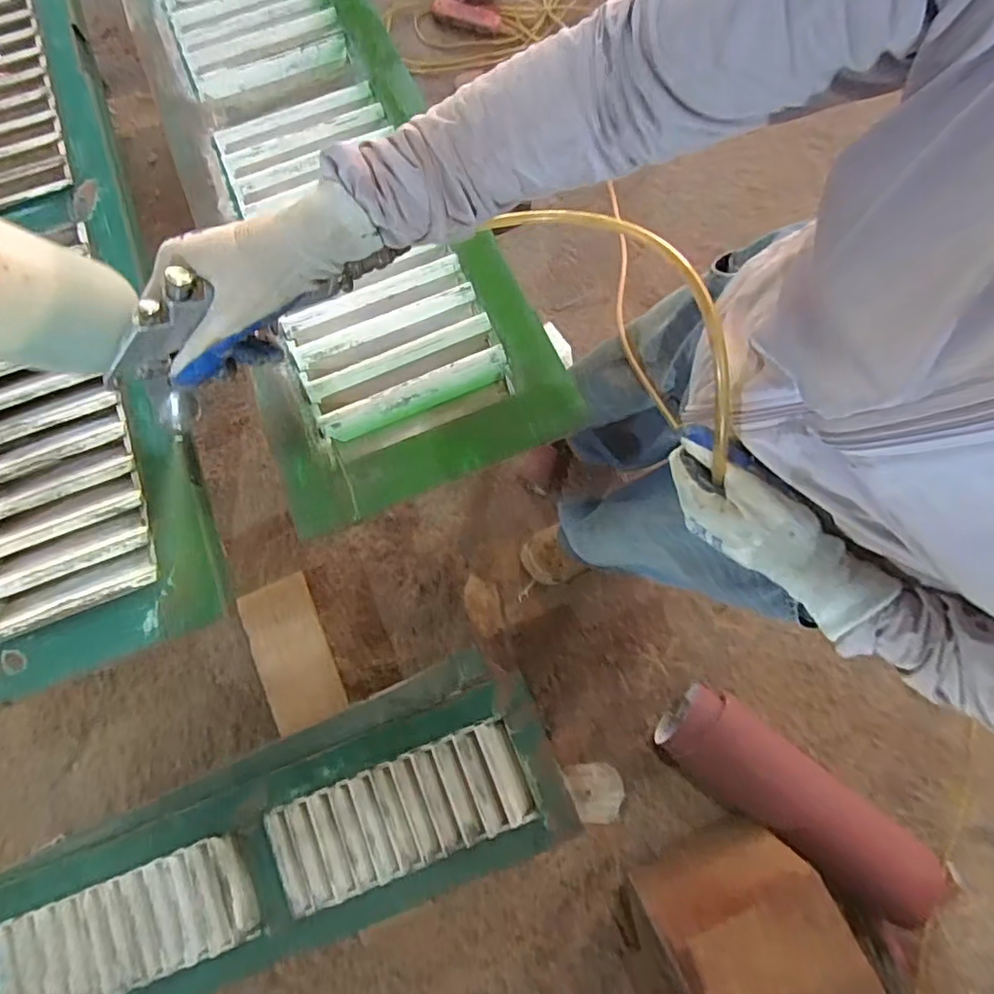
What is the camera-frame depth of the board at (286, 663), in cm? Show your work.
Edge pixels: (266, 585), (316, 725)
Real size parallel to the image plane ≈ 31.8 cm
Apparent size = √((316 − 266)² + (725 − 585)²) = 149 px
Focal length ≈ 590 px
Depth = focal length × real size ÷ apparent size = 590 × 31.8 ÷ 149 = 125.9 cm
